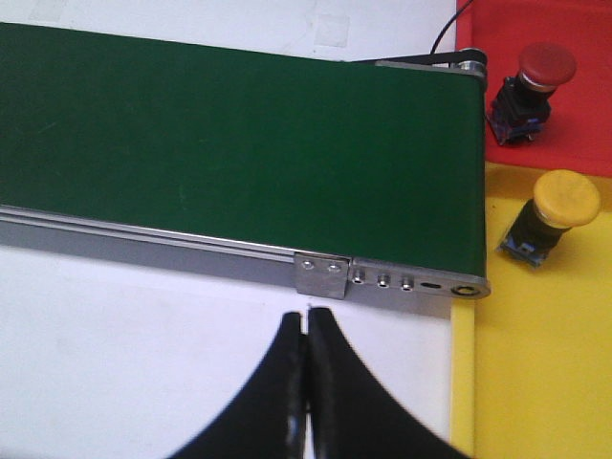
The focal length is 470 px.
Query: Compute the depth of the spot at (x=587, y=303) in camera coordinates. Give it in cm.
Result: around 32.9cm
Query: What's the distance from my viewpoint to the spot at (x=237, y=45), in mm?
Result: around 447mm
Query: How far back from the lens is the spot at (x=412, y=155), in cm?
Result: around 30.3cm
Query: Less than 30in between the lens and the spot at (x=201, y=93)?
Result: yes
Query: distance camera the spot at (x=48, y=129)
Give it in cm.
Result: around 31.5cm
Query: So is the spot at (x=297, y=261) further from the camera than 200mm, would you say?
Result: yes
